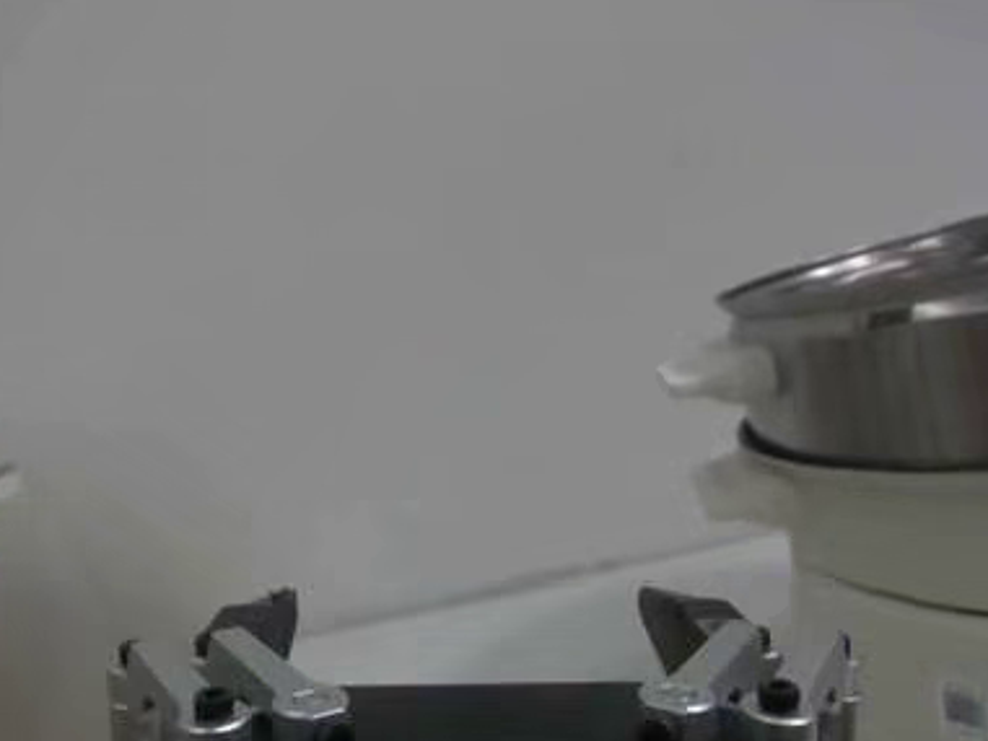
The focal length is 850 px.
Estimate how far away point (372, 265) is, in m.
0.721
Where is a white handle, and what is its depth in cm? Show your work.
Location: (724, 374)
Edges: (659, 373), (774, 373)
Apparent size = 774 - 659 = 115 px
Actual size ≈ 5.0 cm
Depth = focal length · actual size / apparent size = 850 · 5.0 / 115 = 37.0 cm
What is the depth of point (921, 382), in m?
0.308
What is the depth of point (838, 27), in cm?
65.4
